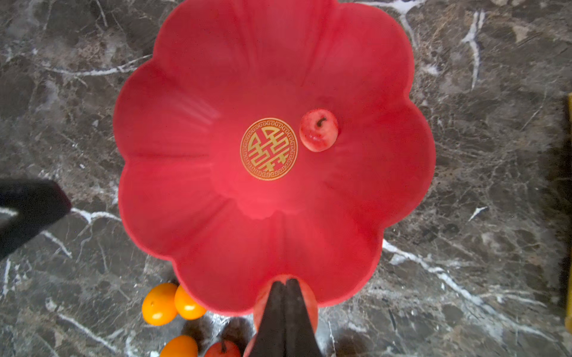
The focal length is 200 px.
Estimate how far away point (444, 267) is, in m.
0.175
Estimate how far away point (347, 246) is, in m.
0.149
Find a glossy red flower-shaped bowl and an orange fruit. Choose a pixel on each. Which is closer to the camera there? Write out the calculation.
Glossy red flower-shaped bowl: pixel (247, 207), depth ≈ 20.2 cm
Orange fruit: pixel (159, 311), depth ≈ 18.0 cm
Comparison: 18.0 < 20.2
Closer: orange fruit
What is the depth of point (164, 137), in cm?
19.1
